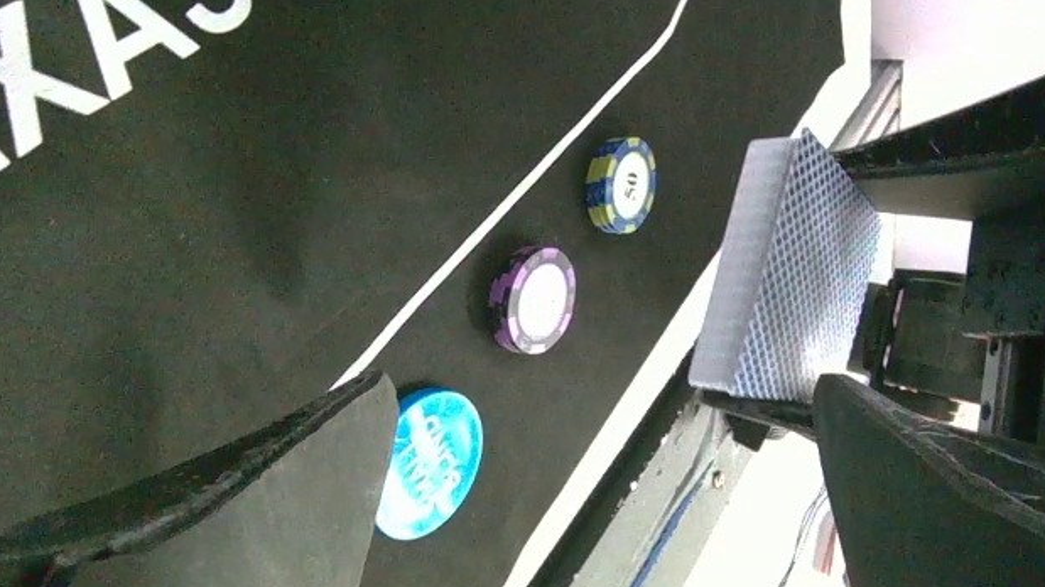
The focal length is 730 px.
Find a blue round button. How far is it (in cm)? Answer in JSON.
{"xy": [438, 427], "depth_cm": 23.8}
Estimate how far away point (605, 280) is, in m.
0.320
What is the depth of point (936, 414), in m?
0.428
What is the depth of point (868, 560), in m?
0.116
